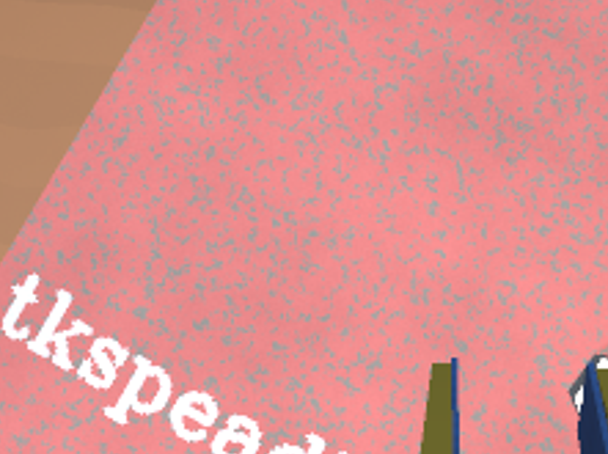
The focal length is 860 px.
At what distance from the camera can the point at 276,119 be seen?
22.1 centimetres

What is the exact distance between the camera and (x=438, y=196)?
21.4cm

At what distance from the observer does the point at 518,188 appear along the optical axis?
0.691 feet

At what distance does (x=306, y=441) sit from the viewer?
0.713 feet

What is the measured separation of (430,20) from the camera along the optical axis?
215 millimetres
